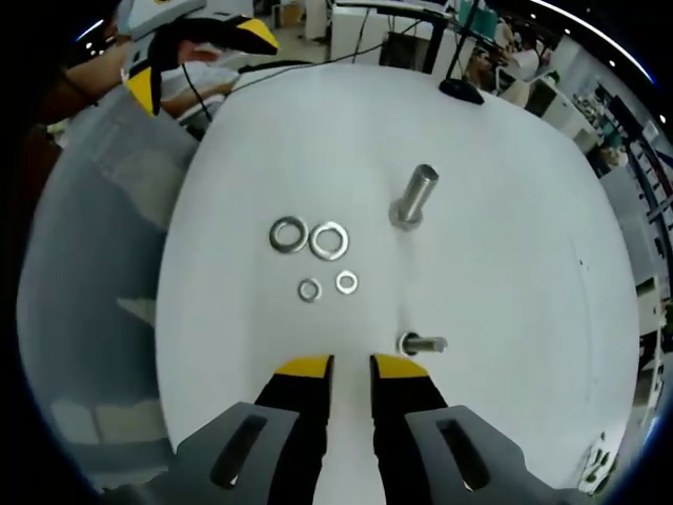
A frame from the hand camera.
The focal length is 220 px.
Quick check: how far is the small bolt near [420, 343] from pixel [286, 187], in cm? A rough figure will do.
18cm
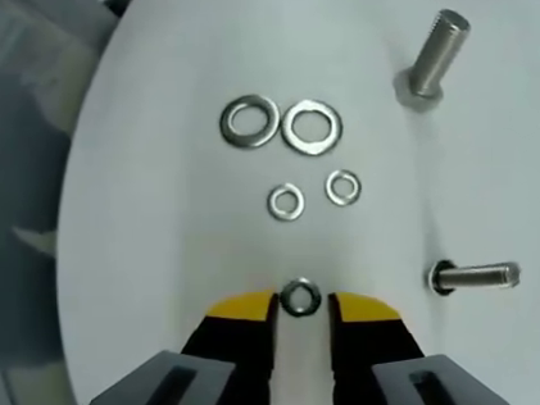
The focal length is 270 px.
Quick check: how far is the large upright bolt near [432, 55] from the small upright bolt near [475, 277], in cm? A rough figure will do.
11cm
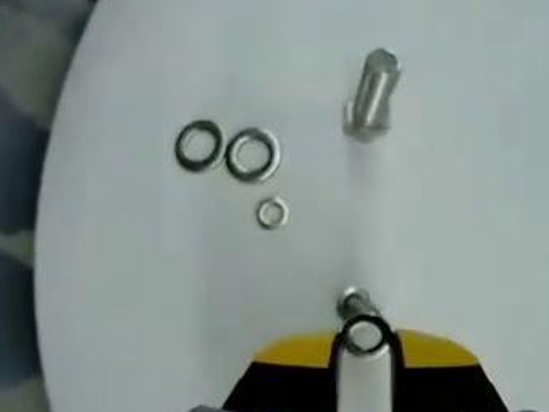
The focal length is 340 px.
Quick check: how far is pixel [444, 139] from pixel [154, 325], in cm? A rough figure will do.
22cm
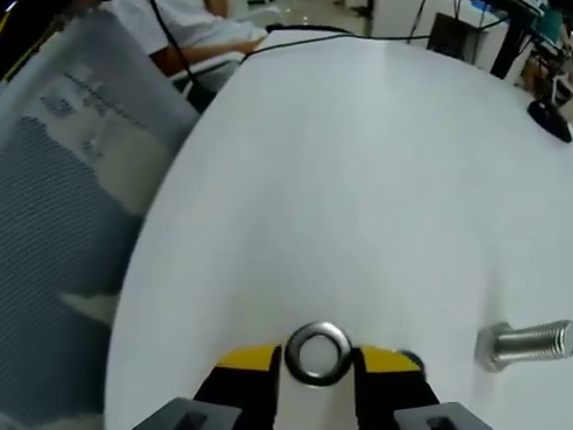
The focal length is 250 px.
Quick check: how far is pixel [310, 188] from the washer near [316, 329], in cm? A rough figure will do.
9cm
